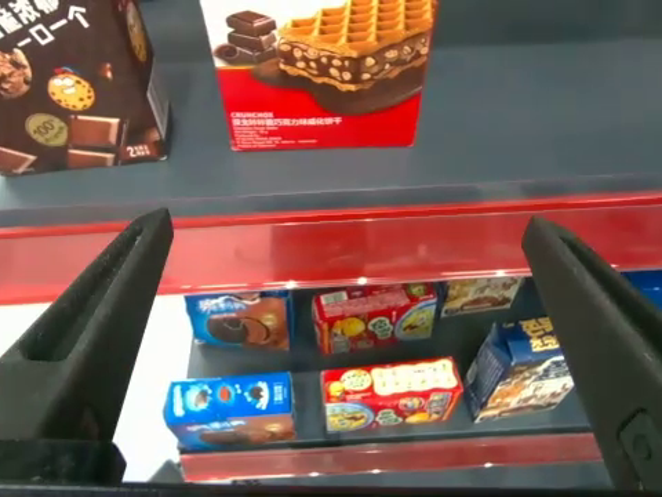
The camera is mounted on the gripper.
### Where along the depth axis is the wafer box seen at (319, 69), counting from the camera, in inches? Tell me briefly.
Close to 7.4 inches.

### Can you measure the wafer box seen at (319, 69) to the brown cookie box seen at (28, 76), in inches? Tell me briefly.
~4.8 inches

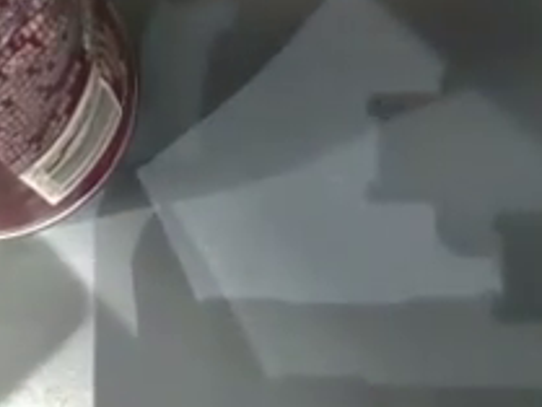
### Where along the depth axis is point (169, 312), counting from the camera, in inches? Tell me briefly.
Close to 8.0 inches.

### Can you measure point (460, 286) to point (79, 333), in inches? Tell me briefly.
~3.6 inches

